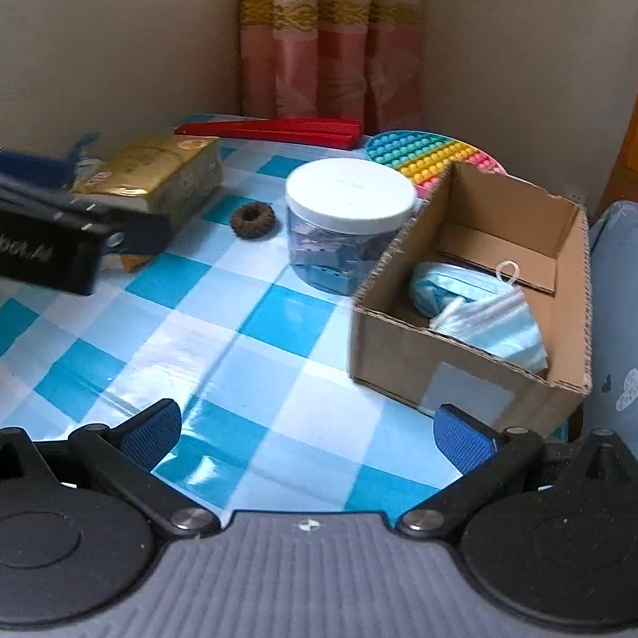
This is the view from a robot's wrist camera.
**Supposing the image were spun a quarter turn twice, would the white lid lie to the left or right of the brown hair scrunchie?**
left

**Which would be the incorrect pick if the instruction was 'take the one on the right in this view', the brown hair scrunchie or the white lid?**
the brown hair scrunchie

